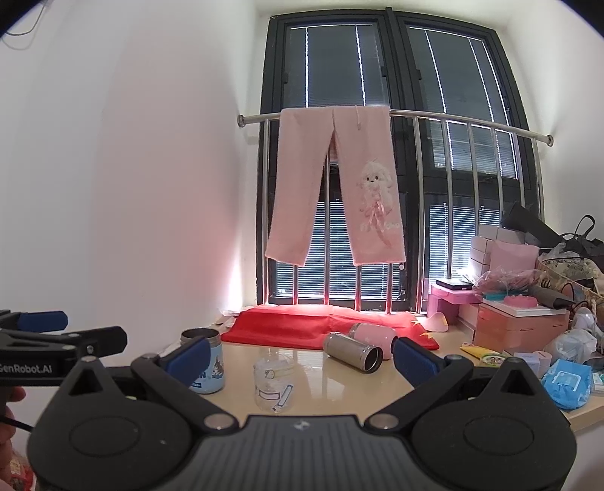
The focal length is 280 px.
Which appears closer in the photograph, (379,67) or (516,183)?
(516,183)

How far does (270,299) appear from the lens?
1251 mm

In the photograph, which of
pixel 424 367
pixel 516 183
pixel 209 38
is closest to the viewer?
pixel 424 367

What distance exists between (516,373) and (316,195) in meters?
1.04

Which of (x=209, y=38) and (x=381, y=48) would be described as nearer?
(x=209, y=38)

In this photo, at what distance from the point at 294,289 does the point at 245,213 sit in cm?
42.4

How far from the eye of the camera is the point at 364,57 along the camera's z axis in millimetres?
1135

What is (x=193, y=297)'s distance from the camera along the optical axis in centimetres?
85.5

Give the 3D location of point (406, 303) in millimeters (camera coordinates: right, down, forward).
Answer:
(444, 145, 1173)

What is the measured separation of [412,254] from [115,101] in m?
1.16

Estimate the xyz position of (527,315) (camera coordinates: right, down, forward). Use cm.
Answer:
(53.6, 10.7, 51.0)

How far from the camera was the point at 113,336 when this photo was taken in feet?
0.91

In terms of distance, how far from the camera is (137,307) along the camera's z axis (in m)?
0.59

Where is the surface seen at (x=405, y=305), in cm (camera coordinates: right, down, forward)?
(44.3, 15.4, 117.4)

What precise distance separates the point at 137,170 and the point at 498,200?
4.488ft

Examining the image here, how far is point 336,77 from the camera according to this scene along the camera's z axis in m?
1.18

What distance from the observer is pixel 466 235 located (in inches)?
41.69

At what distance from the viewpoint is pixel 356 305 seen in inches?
44.50

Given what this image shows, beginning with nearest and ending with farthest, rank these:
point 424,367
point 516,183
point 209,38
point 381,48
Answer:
point 424,367 < point 209,38 < point 516,183 < point 381,48

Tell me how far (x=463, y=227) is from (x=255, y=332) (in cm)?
94.1

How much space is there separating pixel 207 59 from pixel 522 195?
1.43 meters

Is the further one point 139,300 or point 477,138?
point 477,138

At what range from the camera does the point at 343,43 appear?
1.15 meters
